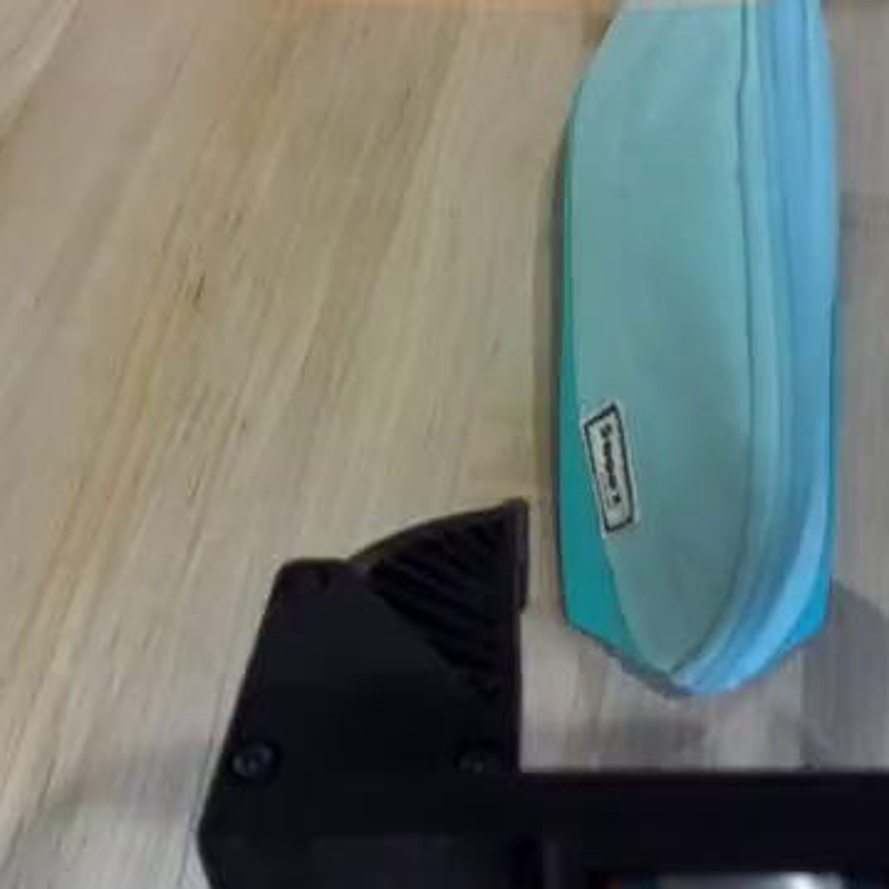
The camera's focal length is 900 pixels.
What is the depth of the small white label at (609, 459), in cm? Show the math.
Real span ~ 3.3 cm
Edge pixels: (600, 411), (623, 528)
Apparent span = sqrt((623 - 600)**2 + (528 - 411)**2) = 119 px
Distance from the camera = focal length * real span / apparent span = 900 * 3.3 / 119 = 25.0 cm
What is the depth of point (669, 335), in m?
0.220
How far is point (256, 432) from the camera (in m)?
0.282
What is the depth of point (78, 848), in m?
0.240
